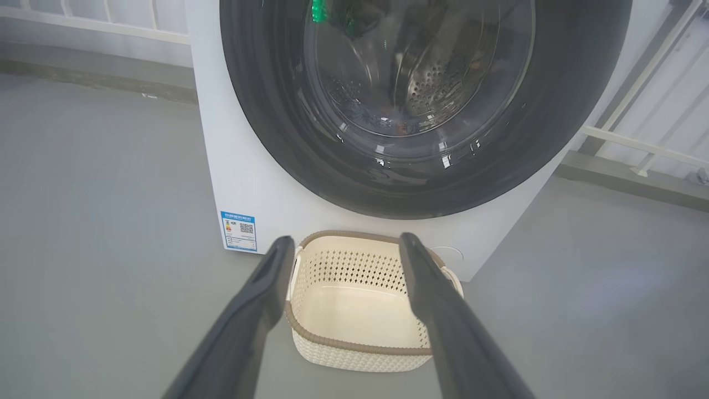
Input: distance camera the point at (147, 313)
Output: around 0.452 metres
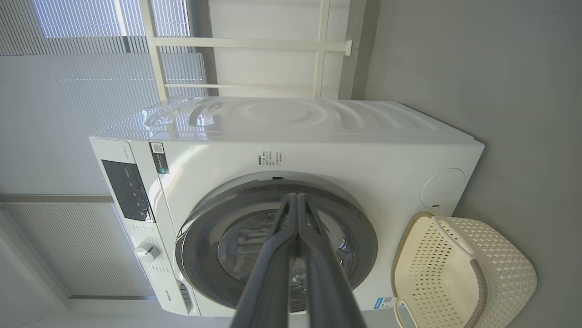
Input: distance camera the point at (303, 53)
Output: around 1.027 metres
